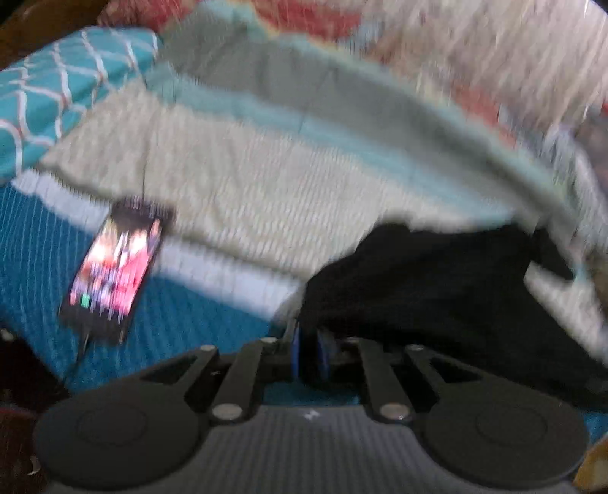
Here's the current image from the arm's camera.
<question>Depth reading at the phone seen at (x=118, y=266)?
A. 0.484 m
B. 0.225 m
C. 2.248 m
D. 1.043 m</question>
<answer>B.</answer>
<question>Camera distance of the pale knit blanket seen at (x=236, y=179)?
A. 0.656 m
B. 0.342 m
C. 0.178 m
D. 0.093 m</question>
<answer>B.</answer>
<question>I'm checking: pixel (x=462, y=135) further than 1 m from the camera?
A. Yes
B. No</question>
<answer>B.</answer>
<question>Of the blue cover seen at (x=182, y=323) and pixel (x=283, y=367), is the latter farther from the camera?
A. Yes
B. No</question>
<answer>B.</answer>
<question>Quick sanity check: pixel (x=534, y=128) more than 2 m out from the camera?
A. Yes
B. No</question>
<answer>B.</answer>
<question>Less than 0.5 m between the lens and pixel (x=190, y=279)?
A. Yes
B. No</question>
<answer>A.</answer>
